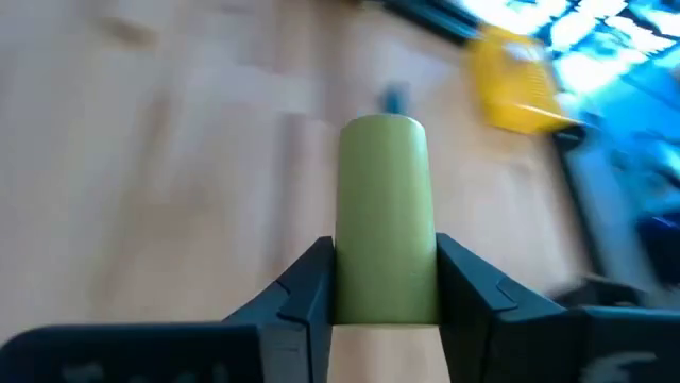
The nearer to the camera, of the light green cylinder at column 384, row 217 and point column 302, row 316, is point column 302, row 316.
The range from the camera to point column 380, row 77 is 16 inches.
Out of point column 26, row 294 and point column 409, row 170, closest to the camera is point column 409, row 170.
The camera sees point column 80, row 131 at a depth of 9 inches.
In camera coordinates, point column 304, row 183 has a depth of 12 inches.
